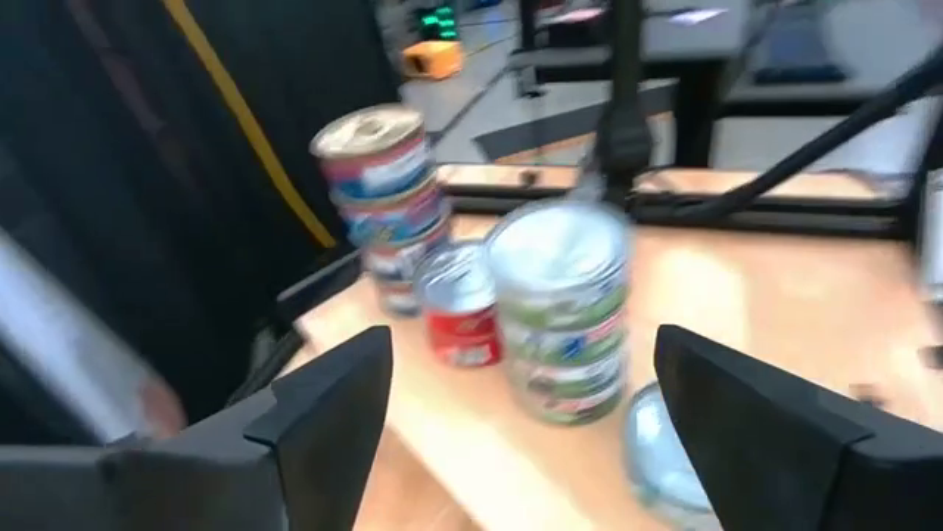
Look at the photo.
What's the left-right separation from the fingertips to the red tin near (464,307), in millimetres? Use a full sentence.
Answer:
The TCP must translate sideways to align with the red tin near (464,307), by 19 mm to the left.
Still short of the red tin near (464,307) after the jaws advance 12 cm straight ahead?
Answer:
Yes.
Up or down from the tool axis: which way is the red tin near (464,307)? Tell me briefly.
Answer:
You'd move down.
